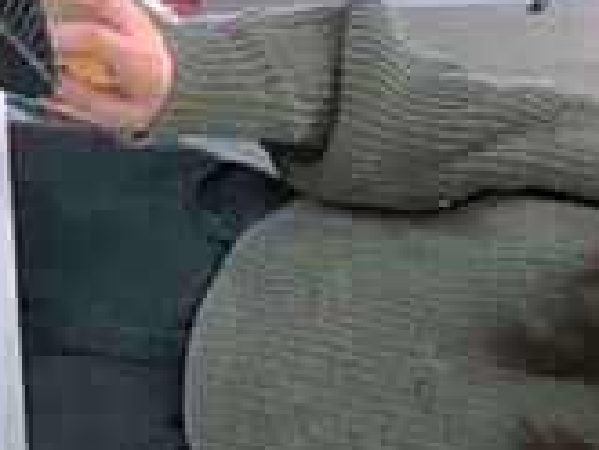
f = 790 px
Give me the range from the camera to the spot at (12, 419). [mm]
Looks like 542mm.
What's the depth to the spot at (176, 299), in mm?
Its depth is about 606mm.
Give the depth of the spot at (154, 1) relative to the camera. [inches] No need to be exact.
I'd estimate 75in.
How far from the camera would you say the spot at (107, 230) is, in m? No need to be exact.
That's 0.63m.
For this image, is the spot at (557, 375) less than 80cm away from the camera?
Yes
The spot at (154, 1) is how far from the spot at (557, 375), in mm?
Around 1629mm.
